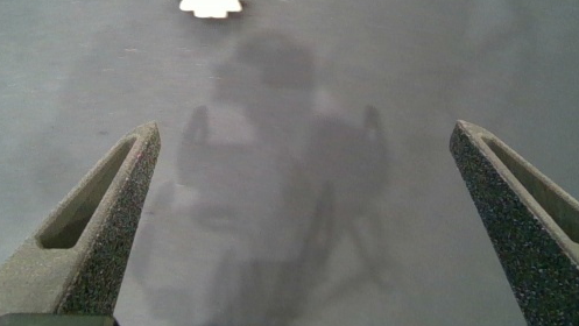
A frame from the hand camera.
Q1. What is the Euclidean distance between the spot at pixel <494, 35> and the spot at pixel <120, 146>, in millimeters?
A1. Roughly 218 mm.

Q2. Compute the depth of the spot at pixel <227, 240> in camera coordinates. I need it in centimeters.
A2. 25.5 cm, roughly.

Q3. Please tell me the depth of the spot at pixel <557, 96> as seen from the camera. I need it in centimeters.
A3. Maybe 23.8 cm.

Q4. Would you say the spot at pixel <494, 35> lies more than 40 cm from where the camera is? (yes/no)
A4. No.

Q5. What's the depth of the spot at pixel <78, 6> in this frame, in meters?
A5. Roughly 0.208 m from the viewpoint.

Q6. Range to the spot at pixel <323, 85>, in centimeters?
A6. I'd say 22.9 cm.

